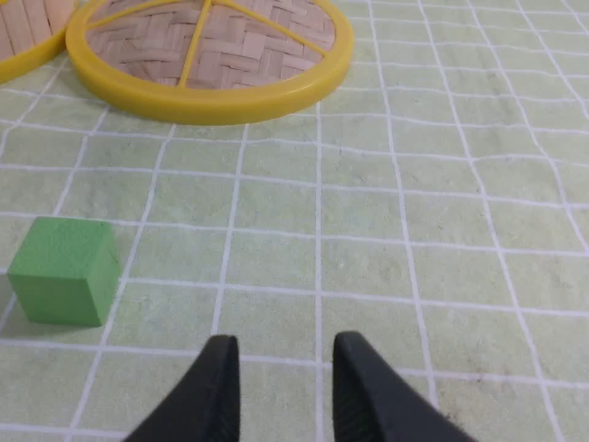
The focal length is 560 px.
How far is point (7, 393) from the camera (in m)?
0.230
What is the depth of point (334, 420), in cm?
11.4
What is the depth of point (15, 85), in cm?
39.6
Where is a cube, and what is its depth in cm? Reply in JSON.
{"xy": [64, 270], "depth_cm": 23.3}
